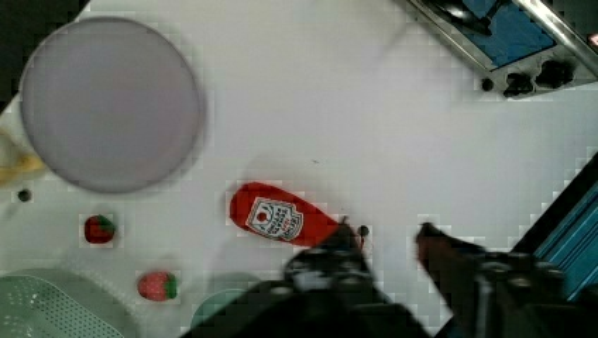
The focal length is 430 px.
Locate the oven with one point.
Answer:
[499,35]

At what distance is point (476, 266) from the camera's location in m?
0.135

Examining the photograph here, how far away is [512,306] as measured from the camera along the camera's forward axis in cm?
11.3

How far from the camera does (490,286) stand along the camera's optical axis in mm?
124

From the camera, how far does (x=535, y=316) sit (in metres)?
0.096

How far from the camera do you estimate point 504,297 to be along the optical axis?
11.8cm

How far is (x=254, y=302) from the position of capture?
0.102 metres

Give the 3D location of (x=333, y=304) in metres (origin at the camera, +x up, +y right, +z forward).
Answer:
(-0.033, 0.007, 0.103)

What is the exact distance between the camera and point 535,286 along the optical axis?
0.113m

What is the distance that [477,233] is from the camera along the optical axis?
0.510 metres
